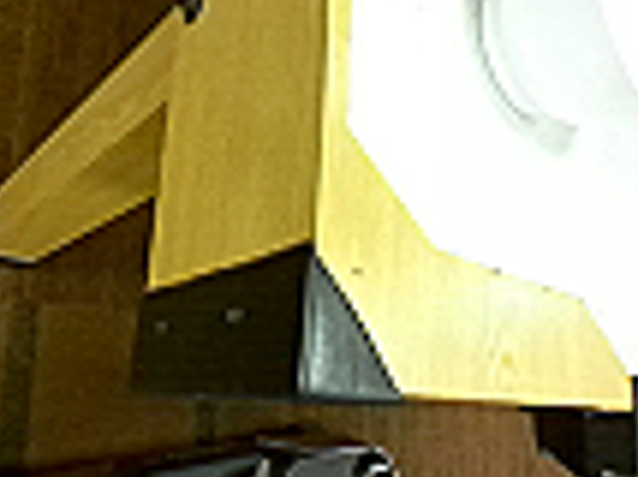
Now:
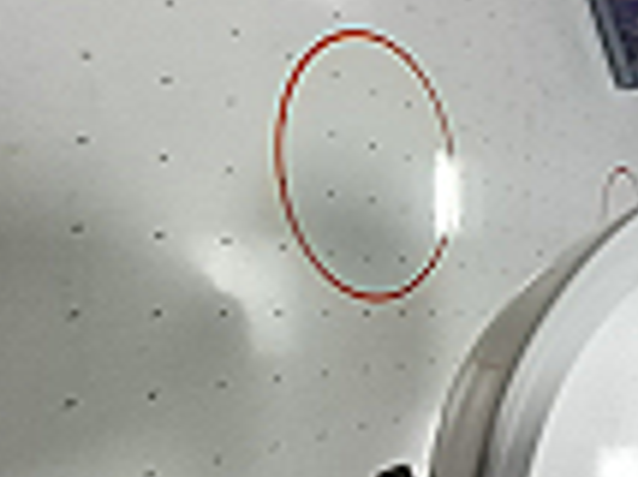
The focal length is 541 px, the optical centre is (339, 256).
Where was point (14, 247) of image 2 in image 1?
out of view
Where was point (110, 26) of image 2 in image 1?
out of view
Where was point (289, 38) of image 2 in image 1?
out of view
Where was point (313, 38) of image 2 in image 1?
out of view
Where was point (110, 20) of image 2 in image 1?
out of view
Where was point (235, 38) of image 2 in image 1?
out of view
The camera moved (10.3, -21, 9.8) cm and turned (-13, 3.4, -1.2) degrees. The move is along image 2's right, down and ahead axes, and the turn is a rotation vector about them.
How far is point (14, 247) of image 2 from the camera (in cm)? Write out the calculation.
In image 1: out of view, so can't triangulate
Depth by eye ≈ 14.3 cm
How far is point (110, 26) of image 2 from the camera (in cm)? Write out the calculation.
In image 1: out of view, so can't triangulate
Depth by eye ≈ 16.1 cm
